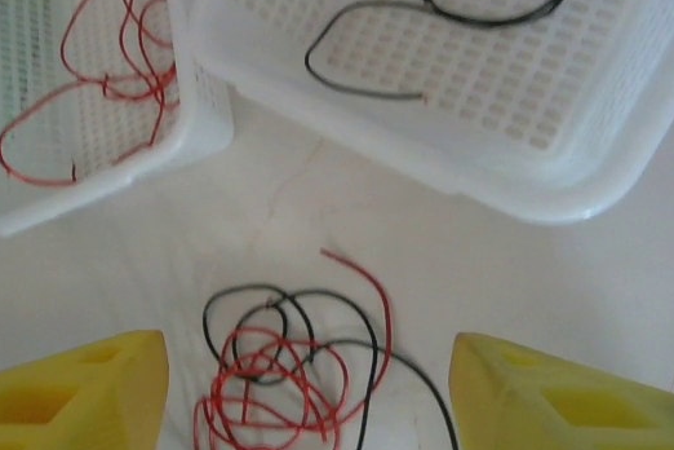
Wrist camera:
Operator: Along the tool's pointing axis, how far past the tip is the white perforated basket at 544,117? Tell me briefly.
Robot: The white perforated basket at 544,117 is 0.224 m ahead.
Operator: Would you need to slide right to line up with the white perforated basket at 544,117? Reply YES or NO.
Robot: YES
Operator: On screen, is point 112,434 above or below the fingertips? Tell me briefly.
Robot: Point 112,434 appears below the fingertips in the 2D image.
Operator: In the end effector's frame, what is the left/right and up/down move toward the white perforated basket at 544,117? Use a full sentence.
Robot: It's 0.144 m to the right and 0.035 m down in the gripper's frame.
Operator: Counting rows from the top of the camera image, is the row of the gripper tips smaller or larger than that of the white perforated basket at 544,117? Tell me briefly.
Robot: The row number is larger for the gripper tips.
